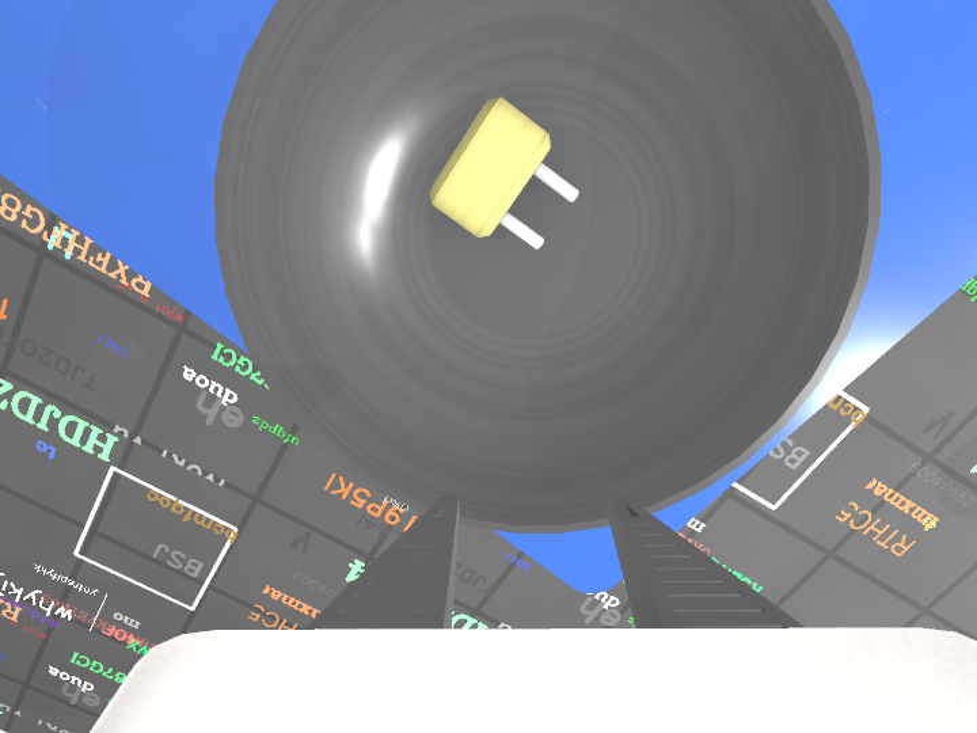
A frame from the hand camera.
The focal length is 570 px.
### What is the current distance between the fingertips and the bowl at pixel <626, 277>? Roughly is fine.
100 mm

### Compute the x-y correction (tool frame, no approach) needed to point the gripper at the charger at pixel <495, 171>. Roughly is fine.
left: 9 mm; up: 75 mm

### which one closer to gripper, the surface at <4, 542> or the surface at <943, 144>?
the surface at <943, 144>

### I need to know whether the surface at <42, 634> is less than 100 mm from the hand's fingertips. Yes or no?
no

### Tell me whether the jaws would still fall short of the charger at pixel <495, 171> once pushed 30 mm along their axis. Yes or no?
yes

